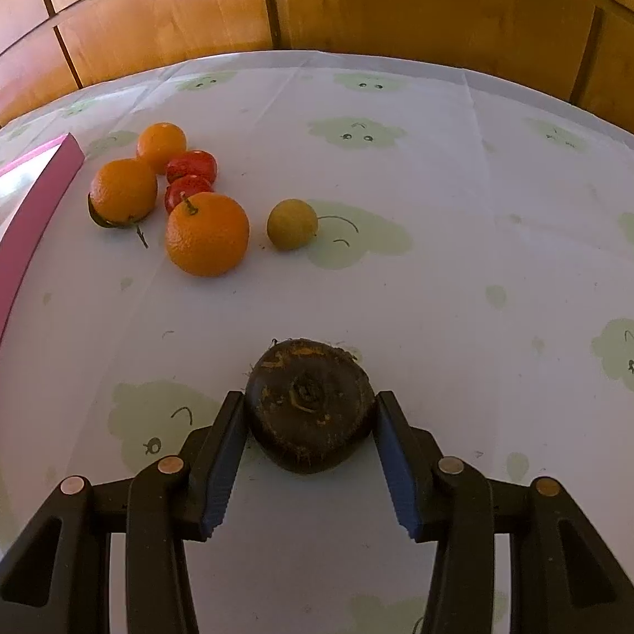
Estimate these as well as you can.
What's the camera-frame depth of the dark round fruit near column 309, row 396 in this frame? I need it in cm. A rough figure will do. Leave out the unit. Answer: 10
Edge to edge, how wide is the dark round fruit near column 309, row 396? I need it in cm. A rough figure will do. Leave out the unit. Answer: 4
